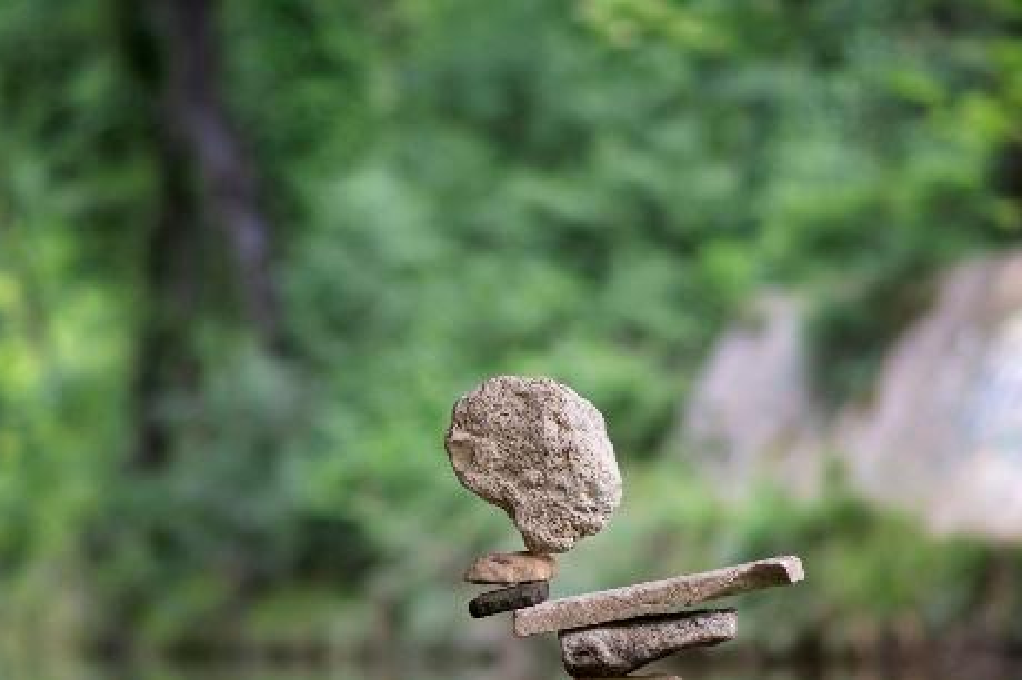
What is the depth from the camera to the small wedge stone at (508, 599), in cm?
545.7
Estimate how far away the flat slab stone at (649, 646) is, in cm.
524.2
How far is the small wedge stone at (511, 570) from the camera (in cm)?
547.7
